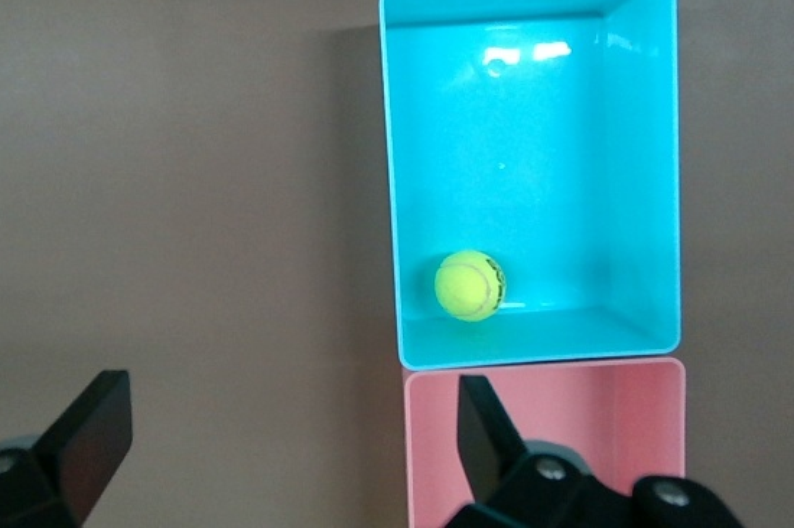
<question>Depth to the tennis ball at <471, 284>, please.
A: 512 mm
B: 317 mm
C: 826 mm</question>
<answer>A</answer>
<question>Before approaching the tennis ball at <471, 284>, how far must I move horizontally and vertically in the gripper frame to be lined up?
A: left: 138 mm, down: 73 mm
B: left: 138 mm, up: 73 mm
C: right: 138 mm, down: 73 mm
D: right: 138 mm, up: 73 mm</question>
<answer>C</answer>
